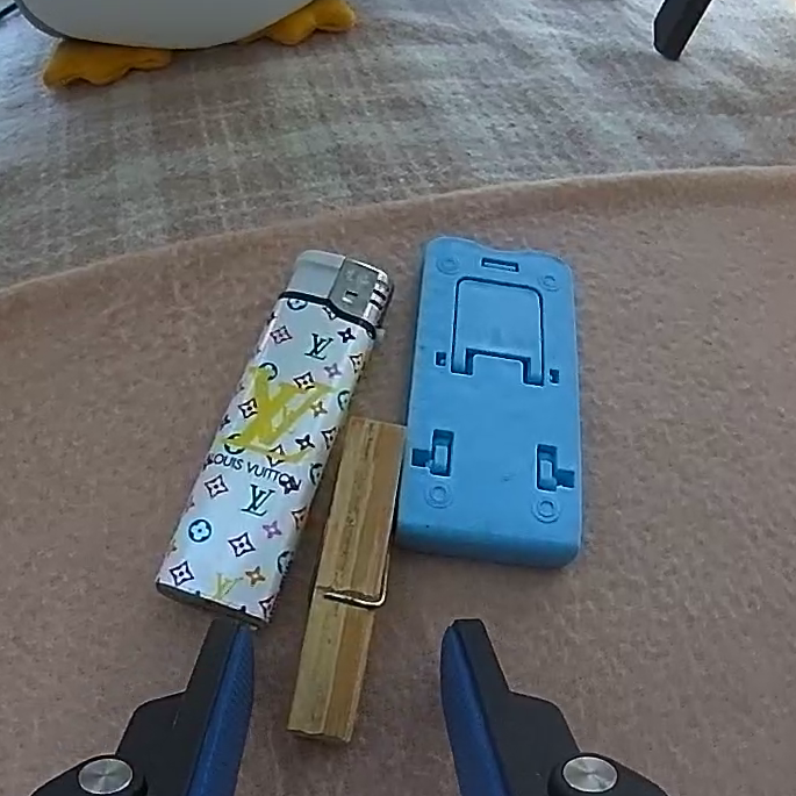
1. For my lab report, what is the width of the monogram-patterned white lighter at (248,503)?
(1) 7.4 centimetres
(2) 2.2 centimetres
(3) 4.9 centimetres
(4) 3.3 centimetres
2
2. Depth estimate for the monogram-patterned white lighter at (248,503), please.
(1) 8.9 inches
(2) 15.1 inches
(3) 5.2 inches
3
